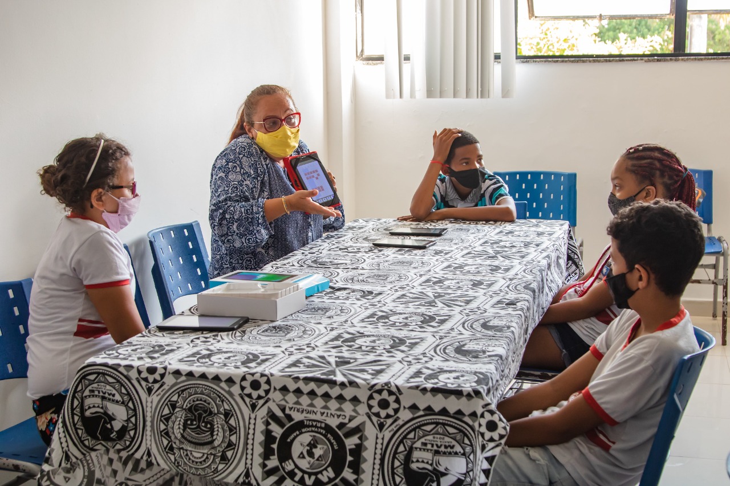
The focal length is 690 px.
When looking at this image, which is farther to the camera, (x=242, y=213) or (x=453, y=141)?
(x=453, y=141)

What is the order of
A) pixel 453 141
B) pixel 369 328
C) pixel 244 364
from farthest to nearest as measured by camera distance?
1. pixel 453 141
2. pixel 369 328
3. pixel 244 364

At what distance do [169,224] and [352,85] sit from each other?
216cm

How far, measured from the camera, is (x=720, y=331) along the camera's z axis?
3.90 meters

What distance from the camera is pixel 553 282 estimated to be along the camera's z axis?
7.78 ft

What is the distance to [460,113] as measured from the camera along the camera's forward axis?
4535mm

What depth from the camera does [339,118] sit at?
4562mm

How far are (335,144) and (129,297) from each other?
2.94m

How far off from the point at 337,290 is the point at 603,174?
294 cm

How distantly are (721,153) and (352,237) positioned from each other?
8.48 feet

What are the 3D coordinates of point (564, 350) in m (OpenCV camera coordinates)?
(0.63, 0.34, 2.17)

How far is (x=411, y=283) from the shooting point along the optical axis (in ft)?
6.46

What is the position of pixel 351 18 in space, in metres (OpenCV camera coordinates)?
(-0.09, -1.51, 4.64)

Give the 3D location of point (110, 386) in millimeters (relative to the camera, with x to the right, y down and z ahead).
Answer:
(-486, 274, 1316)

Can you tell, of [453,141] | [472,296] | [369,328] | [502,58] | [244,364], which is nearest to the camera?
[244,364]

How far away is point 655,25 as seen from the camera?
4.20 m

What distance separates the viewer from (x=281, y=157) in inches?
107

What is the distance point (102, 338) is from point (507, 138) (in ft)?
10.6

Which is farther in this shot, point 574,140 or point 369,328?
point 574,140

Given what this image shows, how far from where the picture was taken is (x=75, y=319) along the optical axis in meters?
1.82

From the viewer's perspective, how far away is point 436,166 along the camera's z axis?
3.15 m

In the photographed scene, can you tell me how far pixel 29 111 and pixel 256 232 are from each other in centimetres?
83

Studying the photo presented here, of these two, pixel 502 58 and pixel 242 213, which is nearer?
pixel 242 213
